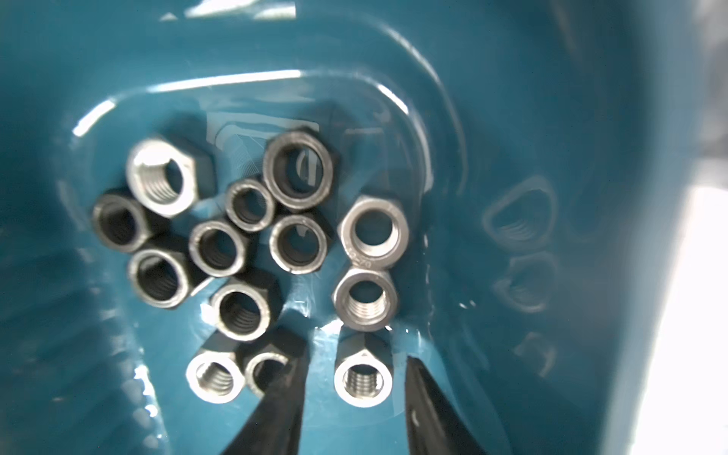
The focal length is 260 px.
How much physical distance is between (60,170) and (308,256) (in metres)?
0.099

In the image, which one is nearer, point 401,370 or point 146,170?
point 146,170

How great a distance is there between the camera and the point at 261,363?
105mm

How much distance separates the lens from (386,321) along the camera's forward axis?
9.6 centimetres

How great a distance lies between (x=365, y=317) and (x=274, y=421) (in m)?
0.043

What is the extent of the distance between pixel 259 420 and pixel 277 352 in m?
0.037

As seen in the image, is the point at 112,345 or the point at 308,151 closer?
the point at 308,151

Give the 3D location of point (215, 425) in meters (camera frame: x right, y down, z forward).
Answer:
(-0.070, 0.091, 0.125)

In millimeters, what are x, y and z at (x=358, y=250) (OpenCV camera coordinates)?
(0, 7, 91)

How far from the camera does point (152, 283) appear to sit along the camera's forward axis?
0.100m

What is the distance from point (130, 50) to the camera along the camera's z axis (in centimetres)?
8.5

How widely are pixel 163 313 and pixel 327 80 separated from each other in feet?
0.371

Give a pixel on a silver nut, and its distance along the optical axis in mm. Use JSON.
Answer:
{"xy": [362, 378], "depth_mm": 107}

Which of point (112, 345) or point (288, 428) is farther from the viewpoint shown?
point (112, 345)

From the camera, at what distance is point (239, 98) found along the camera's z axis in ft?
0.292

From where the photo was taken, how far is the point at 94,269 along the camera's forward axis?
0.106 m

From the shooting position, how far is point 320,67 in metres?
0.086

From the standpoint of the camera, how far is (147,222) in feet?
0.309
